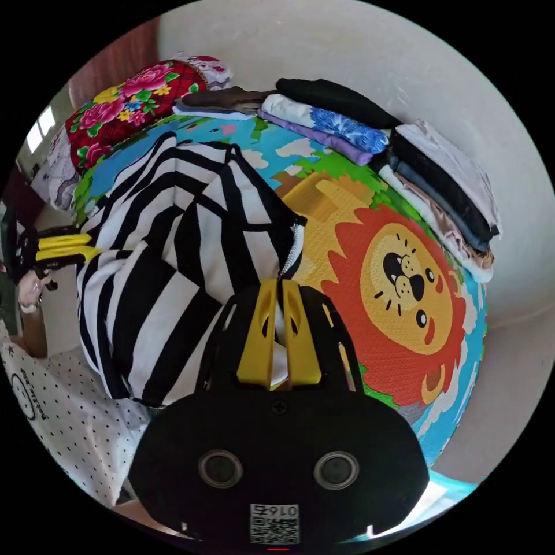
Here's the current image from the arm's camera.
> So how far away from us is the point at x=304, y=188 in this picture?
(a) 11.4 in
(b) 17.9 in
a
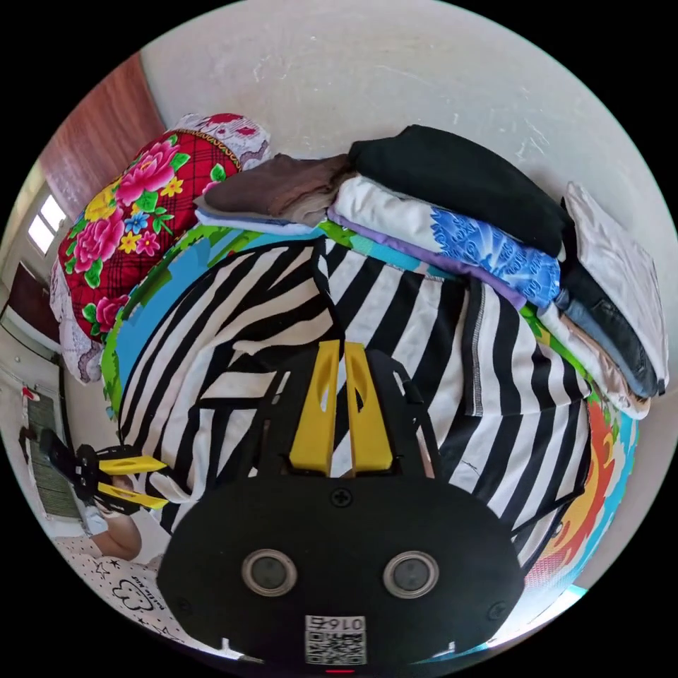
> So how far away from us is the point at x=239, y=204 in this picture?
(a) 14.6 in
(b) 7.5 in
a
